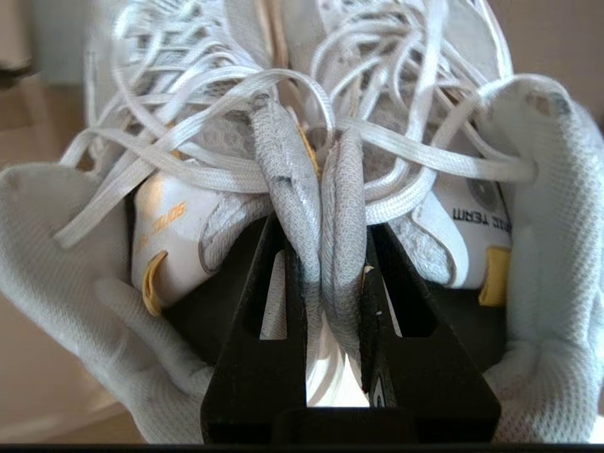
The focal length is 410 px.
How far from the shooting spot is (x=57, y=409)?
1.257ft

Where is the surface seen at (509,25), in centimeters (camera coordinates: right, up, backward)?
(21.4, 20.7, -41.9)

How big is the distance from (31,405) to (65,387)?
36mm

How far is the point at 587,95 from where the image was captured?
1.484 feet

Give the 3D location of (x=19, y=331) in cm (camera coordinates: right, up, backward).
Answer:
(-26.7, -9.9, -37.2)

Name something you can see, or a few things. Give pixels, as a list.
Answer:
- shoes (554, 188)

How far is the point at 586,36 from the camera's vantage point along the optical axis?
17.68 inches

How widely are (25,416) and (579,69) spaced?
68.0 centimetres

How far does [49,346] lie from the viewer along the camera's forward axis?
0.378 m

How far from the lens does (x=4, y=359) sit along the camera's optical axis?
371 millimetres

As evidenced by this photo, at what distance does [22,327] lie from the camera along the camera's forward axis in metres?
0.372

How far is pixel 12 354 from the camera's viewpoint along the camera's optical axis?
372 millimetres

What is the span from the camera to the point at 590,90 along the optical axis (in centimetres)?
45.3
